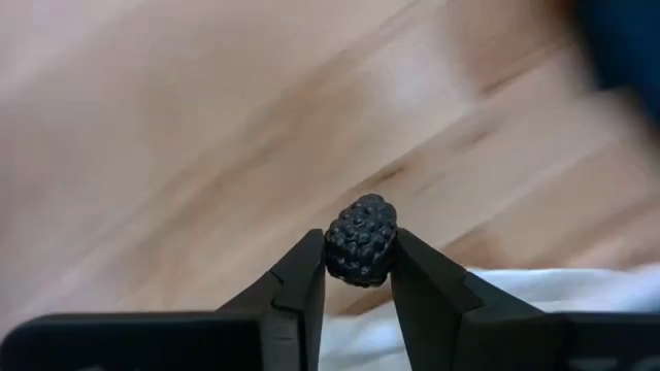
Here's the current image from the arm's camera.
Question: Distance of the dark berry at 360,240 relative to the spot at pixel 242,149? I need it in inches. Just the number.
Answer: 2.2

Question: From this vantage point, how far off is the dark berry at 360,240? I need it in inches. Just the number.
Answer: 3.8

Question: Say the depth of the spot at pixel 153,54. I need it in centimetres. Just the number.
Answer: 10.8

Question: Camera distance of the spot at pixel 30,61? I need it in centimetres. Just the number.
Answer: 10.4

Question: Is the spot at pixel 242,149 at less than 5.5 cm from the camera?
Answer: No

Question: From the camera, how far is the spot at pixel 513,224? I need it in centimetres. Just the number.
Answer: 14.2

